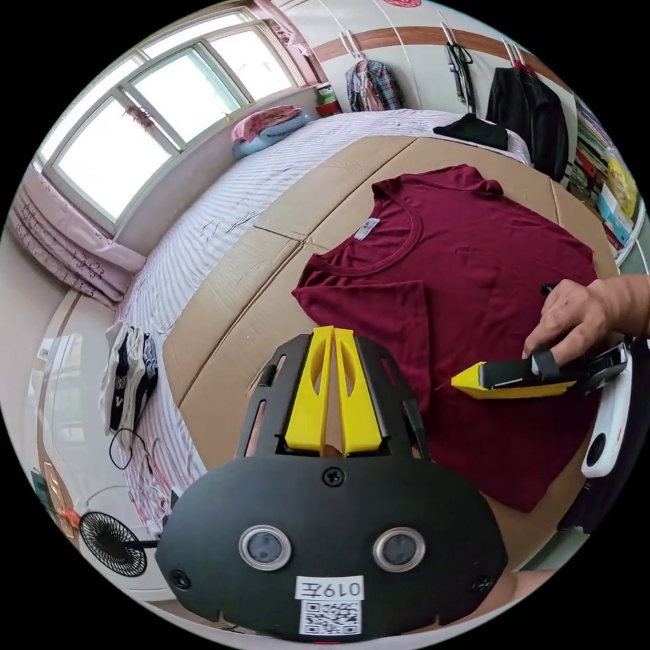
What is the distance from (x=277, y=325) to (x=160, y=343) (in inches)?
28.07

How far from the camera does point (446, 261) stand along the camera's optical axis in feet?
1.09

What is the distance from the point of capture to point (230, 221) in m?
0.87

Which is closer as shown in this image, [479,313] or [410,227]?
[479,313]

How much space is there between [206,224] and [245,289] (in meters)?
0.96

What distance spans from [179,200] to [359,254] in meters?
2.60

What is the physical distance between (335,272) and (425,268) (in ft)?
0.64

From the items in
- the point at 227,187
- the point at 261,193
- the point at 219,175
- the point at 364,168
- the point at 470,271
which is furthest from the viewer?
the point at 219,175

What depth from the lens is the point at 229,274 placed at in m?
0.59

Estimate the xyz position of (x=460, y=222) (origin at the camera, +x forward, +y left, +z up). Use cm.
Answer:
(34.9, -31.9, 25.6)

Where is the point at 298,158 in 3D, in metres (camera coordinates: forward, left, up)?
(0.917, 0.182, 1.081)

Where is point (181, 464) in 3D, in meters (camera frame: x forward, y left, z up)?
(0.398, 0.459, -0.425)

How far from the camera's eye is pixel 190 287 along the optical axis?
0.74 m

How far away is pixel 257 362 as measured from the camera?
416mm

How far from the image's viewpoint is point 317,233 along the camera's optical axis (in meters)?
0.51

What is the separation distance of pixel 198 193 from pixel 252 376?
260.2 centimetres

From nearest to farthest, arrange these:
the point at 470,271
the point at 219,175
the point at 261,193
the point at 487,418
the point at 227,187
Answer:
the point at 487,418
the point at 470,271
the point at 261,193
the point at 227,187
the point at 219,175

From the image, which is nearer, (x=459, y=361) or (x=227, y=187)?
(x=459, y=361)

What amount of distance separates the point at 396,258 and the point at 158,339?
40.54 inches

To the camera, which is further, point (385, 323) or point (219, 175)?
point (219, 175)

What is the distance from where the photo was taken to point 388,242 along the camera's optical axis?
40.0 centimetres

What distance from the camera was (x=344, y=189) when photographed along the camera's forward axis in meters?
0.55

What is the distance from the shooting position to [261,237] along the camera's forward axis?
0.60m
